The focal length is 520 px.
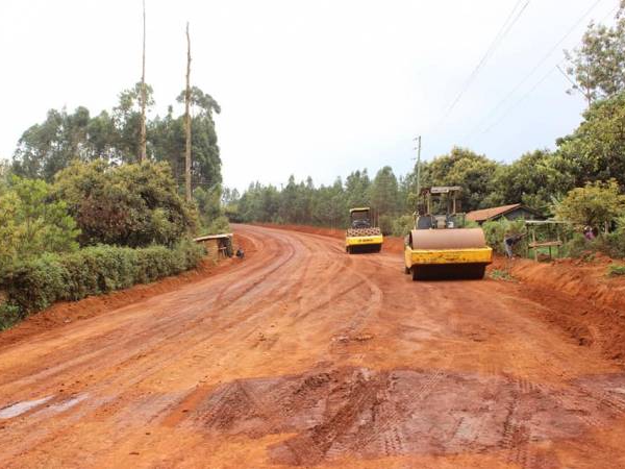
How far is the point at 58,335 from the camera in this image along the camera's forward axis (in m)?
9.85

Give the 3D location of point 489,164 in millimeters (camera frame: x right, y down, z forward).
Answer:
(14091, -5618, 41838)

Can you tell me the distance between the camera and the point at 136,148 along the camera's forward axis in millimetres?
51257

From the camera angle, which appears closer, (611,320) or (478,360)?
(478,360)

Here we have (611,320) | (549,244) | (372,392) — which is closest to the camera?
(372,392)

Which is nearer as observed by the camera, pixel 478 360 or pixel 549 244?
pixel 478 360

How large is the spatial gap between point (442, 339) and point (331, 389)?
9.56 ft

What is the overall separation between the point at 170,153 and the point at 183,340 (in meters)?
48.1

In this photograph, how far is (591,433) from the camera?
14.0 ft

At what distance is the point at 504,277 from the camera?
16.9m

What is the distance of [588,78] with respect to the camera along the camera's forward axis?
4347 cm

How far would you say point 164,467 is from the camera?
382cm

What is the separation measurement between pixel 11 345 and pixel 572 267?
14.4 meters

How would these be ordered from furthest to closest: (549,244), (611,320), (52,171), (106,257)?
1. (52,171)
2. (549,244)
3. (106,257)
4. (611,320)

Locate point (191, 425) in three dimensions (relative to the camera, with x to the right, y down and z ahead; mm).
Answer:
(-1098, 1729, 4657)

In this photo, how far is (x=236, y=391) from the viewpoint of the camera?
5.63 m

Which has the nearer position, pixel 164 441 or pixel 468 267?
pixel 164 441

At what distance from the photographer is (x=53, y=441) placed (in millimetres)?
4401

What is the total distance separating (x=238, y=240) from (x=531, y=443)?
4518 cm

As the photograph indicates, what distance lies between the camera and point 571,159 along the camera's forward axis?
97.9 ft

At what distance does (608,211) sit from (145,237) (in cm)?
1701

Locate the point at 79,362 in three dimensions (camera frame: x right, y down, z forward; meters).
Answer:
(-3.38, 1.85, 7.44)

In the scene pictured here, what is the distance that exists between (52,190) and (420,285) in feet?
44.1
